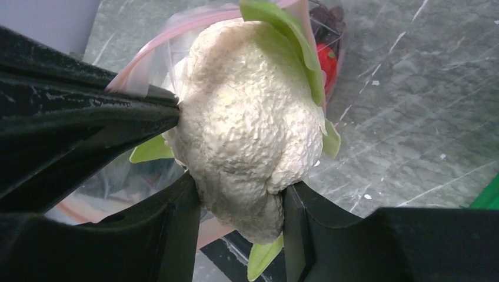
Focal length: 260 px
the cauliflower sideways distance from gripper (mm) = 3 right
